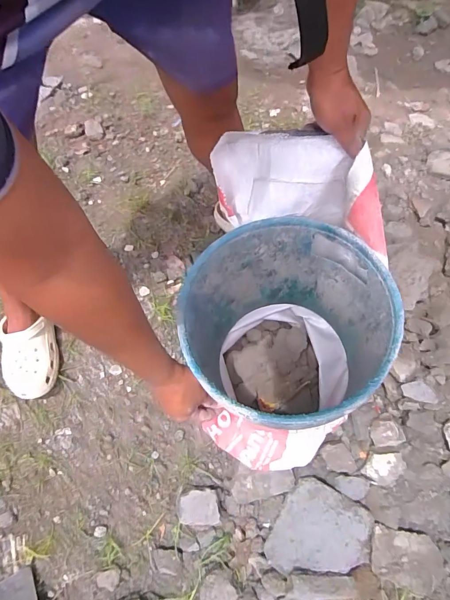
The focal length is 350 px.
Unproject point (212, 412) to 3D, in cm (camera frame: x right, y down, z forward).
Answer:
(-2.0, 18.2, 56.2)

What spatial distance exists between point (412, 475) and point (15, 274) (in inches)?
34.84

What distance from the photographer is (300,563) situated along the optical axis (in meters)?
0.734

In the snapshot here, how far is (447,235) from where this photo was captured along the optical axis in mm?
1045

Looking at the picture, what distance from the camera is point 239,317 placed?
78.0cm

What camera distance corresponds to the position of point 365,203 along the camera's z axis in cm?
49.7

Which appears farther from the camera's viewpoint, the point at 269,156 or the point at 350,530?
the point at 350,530

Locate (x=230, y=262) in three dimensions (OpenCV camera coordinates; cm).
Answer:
(0.9, -6.6, 60.9)

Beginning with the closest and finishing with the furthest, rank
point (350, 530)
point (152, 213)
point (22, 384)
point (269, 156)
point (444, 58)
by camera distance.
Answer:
point (269, 156) → point (350, 530) → point (22, 384) → point (152, 213) → point (444, 58)

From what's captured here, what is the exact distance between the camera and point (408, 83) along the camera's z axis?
5.180 feet

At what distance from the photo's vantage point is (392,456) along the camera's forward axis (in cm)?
80.1

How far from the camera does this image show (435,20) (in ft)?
5.828

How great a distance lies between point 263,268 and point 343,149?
0.258 metres

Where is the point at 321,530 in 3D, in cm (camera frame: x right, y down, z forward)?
(20.8, 49.5, 75.2)

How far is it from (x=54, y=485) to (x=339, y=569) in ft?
2.159

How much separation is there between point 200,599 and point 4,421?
609 millimetres

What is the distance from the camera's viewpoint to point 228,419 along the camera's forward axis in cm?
75.1

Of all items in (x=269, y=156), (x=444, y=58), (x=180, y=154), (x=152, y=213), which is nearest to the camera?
(x=269, y=156)

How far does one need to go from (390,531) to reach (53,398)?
83.4cm

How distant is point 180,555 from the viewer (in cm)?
77.8

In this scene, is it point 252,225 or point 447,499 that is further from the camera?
point 447,499

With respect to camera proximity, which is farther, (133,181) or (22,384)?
(133,181)

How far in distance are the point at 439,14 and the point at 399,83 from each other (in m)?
0.601
